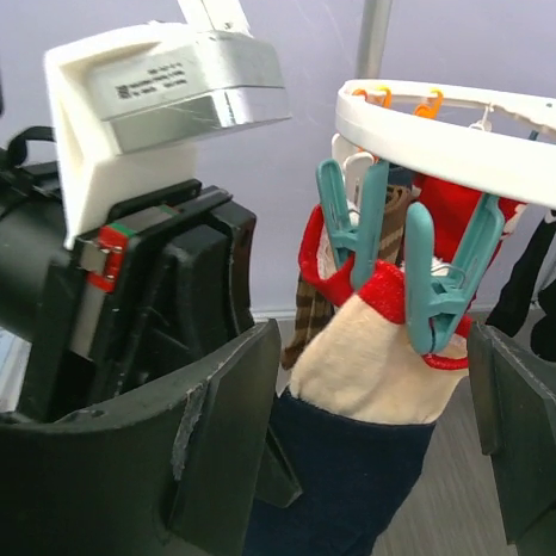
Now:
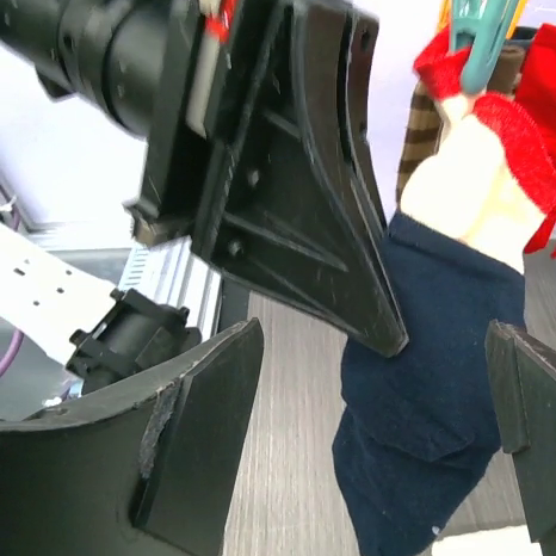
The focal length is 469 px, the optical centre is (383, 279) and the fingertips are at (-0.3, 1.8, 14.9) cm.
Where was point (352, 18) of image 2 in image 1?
[232, 234]
